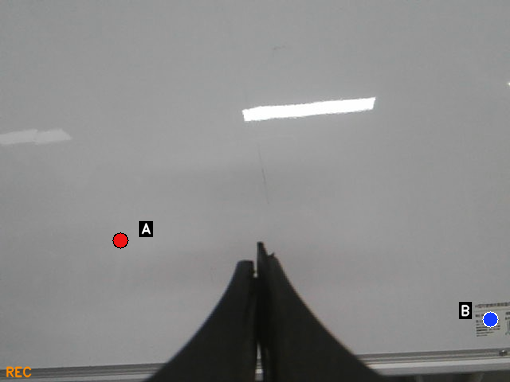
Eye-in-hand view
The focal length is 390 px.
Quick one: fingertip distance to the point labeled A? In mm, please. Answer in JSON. {"answer_mm": 229}
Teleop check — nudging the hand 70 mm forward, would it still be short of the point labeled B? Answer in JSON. {"answer": true}
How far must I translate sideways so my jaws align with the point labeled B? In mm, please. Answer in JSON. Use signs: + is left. {"left_mm": -180}
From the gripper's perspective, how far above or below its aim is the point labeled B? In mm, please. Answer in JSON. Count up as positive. {"up_mm": -137}
